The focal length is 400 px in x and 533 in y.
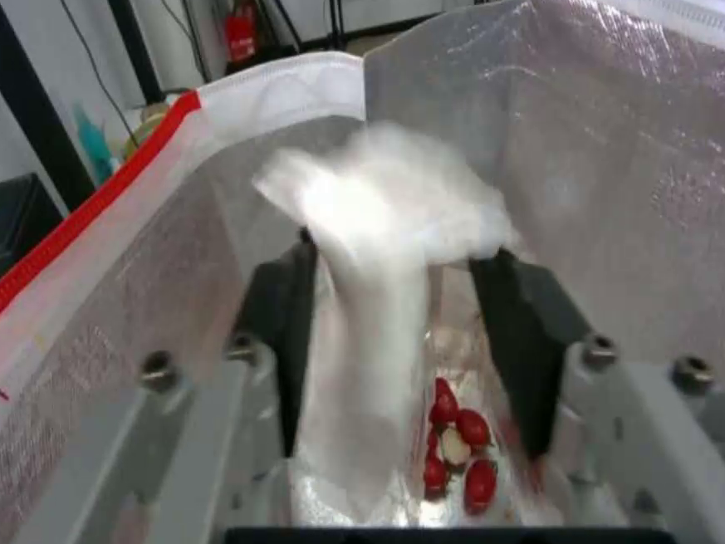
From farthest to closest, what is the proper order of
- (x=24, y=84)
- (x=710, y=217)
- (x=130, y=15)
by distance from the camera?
1. (x=130, y=15)
2. (x=24, y=84)
3. (x=710, y=217)

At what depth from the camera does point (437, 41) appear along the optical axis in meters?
0.25

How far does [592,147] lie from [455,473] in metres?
0.22

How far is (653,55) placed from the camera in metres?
0.21

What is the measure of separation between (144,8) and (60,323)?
4.998 feet

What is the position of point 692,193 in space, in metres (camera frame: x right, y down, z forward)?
(0.174, -0.031, 0.213)

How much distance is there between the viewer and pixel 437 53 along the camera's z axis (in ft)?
0.84

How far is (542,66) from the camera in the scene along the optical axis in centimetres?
26.5

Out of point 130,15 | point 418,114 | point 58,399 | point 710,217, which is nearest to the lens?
point 58,399

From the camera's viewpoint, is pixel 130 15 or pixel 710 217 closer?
pixel 710 217

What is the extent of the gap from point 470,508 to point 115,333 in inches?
10.58

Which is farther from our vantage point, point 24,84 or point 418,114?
point 24,84

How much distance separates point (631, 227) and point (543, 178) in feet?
0.21

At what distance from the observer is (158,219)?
0.20 meters

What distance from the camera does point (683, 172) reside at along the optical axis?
0.708 feet

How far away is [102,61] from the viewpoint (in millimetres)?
1093

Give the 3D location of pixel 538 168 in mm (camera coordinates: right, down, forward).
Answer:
(128, -57, 295)

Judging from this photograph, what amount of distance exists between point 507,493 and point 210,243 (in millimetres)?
266

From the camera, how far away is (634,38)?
8.62 inches

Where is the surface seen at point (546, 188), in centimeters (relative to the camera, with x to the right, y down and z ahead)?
(13.4, -4.6, 29.5)

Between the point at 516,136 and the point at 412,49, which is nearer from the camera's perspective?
the point at 412,49

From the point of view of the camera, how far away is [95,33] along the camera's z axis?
1.07 m

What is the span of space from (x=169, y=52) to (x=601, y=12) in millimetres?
1611
